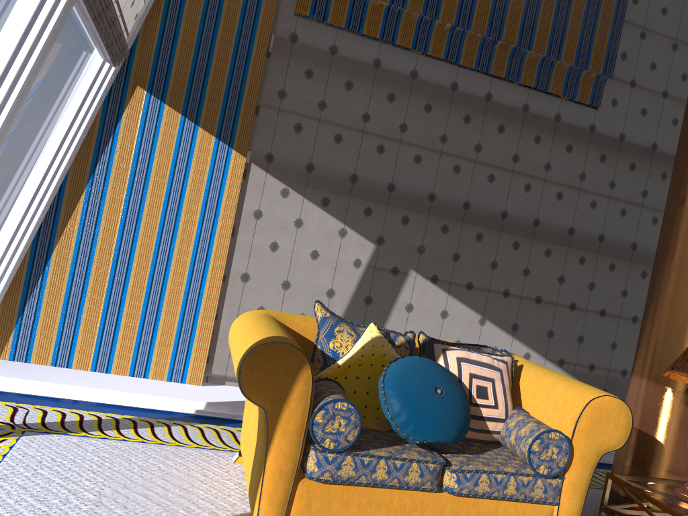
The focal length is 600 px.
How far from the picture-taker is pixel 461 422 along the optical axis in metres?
2.65

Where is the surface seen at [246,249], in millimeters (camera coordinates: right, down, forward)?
(-810, -109, 4390)

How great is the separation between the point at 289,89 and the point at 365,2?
868mm

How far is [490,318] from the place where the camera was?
4961 mm

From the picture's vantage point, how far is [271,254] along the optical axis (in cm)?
444

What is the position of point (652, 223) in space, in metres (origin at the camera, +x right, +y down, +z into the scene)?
(2.64, -0.37, 5.34)

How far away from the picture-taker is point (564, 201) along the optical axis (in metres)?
5.08

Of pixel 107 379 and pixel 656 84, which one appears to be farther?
pixel 656 84

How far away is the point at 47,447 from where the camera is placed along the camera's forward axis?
291cm

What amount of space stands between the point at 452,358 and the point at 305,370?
93cm

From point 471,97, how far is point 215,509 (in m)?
3.61

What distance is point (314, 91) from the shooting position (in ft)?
14.6

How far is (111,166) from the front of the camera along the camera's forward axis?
4.08 meters

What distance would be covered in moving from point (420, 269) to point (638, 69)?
2.65 m

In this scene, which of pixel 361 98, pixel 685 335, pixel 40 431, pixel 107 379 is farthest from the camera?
pixel 361 98

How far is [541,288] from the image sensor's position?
200 inches

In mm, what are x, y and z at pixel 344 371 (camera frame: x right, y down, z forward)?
(-58, 502, 2780)

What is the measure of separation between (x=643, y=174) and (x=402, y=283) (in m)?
2.44

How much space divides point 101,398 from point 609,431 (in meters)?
2.95

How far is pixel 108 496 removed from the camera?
2535 mm

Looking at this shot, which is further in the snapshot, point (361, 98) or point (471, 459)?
point (361, 98)

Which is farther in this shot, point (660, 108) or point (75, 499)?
point (660, 108)

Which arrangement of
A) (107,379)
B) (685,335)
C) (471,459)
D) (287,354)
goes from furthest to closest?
1. (107,379)
2. (685,335)
3. (471,459)
4. (287,354)
